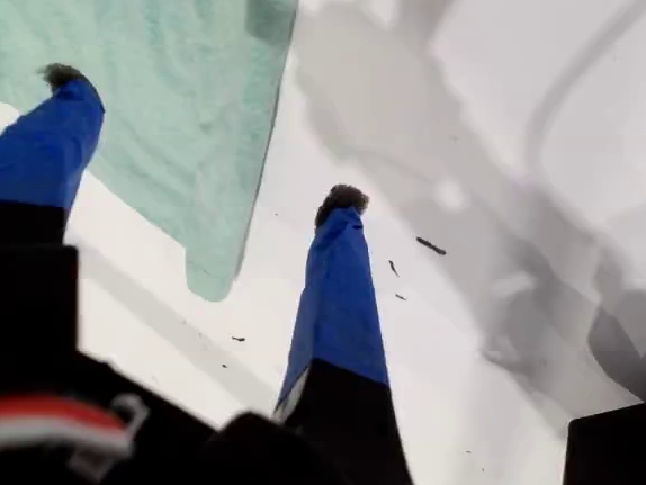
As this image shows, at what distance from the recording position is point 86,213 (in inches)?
14.85

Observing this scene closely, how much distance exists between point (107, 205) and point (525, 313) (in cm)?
26.5

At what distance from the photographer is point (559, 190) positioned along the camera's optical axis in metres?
0.21

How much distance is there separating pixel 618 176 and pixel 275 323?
0.21 m

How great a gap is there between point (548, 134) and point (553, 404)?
0.431 ft

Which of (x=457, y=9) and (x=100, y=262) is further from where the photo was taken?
(x=100, y=262)

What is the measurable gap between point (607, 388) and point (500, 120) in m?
0.13

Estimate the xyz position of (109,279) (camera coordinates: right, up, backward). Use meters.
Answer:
(-0.153, -0.027, -0.397)

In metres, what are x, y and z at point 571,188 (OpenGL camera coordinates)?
(0.094, 0.021, -0.212)

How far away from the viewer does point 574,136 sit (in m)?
0.20

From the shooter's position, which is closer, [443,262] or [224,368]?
[443,262]

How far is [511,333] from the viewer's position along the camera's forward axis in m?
0.26

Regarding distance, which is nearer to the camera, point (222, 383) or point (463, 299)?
point (463, 299)

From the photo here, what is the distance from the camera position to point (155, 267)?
0.37m

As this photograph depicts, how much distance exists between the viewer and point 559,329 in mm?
242

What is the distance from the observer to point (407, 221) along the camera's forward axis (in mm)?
256

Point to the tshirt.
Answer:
(155, 86)

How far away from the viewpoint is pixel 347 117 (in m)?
0.24
